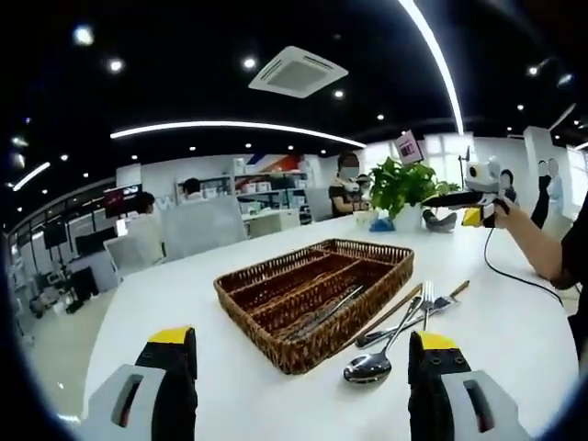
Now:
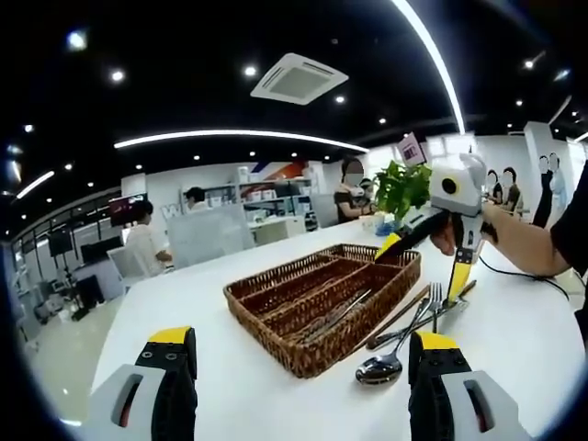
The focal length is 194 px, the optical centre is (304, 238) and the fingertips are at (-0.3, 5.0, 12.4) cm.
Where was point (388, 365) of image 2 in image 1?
[377, 364]
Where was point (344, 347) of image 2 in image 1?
[332, 345]
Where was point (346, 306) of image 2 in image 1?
[337, 302]
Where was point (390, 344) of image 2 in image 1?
[379, 343]
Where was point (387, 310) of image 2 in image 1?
[377, 307]
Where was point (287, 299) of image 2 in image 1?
[277, 294]
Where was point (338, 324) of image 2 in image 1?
[327, 321]
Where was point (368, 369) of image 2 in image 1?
[356, 368]
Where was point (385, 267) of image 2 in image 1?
[377, 264]
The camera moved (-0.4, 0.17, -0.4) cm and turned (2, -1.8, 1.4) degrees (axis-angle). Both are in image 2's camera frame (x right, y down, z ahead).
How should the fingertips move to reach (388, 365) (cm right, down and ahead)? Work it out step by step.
Match in image 1: (377, 364)
Lens distortion: too large to triangulate
Estimated depth ≈ 14.8 cm
Right of the camera ≈ 8.3 cm
Down from the camera ≈ 12.5 cm
From the fingertips = (right, down, depth) − fingertips = (8.3, 12.5, 14.8) − (-0.3, 5.0, 12.4) = (8.6, 7.5, 2.4) cm
Between the fingers? no
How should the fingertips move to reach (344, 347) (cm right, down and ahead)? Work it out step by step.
Match in image 1: (332, 345)
Lens distortion: too large to triangulate
Estimated depth ≈ 20.0 cm
Right of the camera ≈ 4.7 cm
Down from the camera ≈ 12.8 cm
From the fingertips = (right, down, depth) − fingertips = (4.7, 12.8, 20.0) − (-0.3, 5.0, 12.4) = (5.0, 7.8, 7.6) cm
Between the fingers? no
